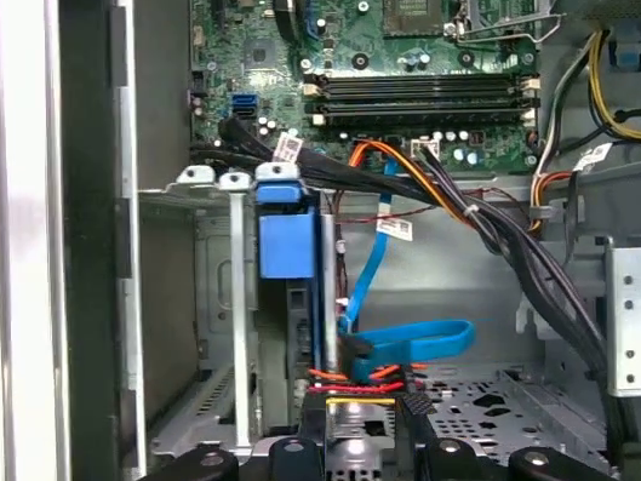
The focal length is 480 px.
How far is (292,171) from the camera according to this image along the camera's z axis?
0.198 metres

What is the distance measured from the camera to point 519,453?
0.363ft

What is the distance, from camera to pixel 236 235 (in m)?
0.204

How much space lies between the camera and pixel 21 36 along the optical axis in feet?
0.612

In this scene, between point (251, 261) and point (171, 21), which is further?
point (171, 21)

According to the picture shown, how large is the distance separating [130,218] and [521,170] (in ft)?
0.867

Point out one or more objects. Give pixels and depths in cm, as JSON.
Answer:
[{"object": "disk", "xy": [287, 246], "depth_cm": 20.0}]

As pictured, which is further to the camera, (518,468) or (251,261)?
(251,261)

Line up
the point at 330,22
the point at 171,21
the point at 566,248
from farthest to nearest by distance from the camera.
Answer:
the point at 330,22
the point at 171,21
the point at 566,248

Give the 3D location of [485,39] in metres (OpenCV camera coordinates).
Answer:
(0.115, -0.140, 0.327)

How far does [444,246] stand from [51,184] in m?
0.260

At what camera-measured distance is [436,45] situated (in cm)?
33.5

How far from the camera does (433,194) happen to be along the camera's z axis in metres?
0.283

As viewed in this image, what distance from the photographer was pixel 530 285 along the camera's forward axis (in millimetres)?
239

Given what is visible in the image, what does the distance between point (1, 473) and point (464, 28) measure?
1.171 ft

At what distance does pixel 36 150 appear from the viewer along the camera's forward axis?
0.609 ft

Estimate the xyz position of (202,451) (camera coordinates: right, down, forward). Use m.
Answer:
(-0.028, 0.050, 0.115)

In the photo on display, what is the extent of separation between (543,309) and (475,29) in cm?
20.3
